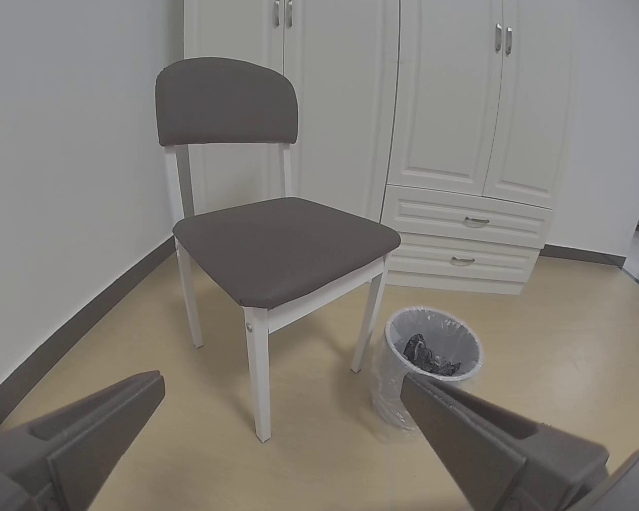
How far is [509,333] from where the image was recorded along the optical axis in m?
0.93

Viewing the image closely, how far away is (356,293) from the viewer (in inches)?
44.12

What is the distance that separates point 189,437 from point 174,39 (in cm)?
162.3

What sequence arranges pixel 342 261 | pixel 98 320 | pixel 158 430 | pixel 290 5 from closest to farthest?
pixel 342 261 < pixel 158 430 < pixel 290 5 < pixel 98 320

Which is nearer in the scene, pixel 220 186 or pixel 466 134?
pixel 466 134

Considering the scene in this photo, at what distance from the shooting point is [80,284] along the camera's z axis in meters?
0.67

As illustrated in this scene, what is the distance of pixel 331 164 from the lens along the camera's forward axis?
3.132 ft

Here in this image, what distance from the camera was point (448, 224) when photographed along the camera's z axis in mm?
1024

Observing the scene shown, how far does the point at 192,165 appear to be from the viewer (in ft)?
3.17

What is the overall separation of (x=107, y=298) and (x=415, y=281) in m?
1.28

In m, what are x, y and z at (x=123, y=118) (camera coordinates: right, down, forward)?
(-0.737, -0.535, 0.764)

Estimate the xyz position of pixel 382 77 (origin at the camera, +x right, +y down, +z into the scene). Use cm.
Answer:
(23.4, -60.6, 80.0)

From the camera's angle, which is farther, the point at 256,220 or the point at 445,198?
the point at 445,198

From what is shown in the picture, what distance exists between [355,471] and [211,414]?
36.8cm

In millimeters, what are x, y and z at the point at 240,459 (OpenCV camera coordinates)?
(-160, 457, 479)

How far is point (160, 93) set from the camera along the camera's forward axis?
42.4cm

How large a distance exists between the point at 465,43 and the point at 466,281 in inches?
37.79

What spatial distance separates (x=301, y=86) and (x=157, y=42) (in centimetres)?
74.7

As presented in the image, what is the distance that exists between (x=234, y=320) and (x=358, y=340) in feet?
1.47

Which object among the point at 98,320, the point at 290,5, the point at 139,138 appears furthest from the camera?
the point at 139,138

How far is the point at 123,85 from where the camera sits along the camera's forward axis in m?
0.71

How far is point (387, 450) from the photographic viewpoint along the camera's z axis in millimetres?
538
